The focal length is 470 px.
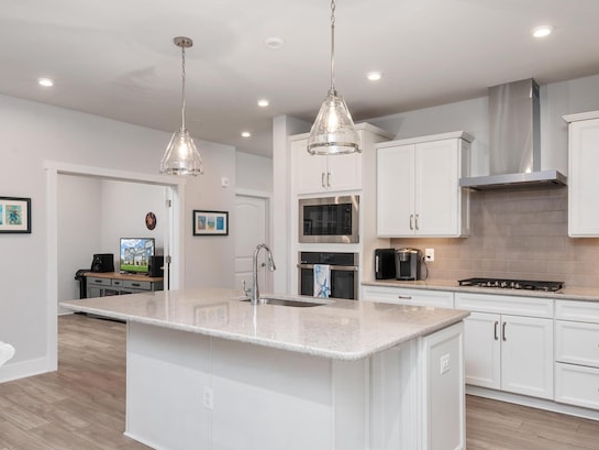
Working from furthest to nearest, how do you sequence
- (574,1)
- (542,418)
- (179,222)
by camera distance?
1. (179,222)
2. (542,418)
3. (574,1)

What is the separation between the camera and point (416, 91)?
158 inches

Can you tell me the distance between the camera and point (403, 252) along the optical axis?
4.32m

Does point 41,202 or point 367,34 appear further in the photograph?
point 41,202

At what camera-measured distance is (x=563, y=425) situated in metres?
3.14

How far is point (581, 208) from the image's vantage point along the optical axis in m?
3.49

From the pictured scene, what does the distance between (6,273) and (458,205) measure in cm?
400

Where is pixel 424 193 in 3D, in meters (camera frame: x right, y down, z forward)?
(1.12, -0.28, 4.18)

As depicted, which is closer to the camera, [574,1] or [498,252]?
[574,1]

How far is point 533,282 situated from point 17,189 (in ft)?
14.8

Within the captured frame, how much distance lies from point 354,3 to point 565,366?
9.20 feet

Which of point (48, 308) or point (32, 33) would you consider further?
point (48, 308)

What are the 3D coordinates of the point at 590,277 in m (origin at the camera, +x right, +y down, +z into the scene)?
(2.29, 0.42, 3.69)

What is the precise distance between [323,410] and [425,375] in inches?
19.4

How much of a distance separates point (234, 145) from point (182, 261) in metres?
1.75

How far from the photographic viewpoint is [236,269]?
6.91 m

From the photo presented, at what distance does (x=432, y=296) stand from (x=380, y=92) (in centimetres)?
178

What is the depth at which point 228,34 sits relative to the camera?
2903 mm

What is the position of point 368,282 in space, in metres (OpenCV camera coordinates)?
(0.63, 0.52, 4.21)

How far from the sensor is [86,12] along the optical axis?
8.55 feet

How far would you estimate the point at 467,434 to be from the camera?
9.80ft

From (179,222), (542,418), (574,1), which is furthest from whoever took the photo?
(179,222)

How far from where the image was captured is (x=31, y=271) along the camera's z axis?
4234 mm
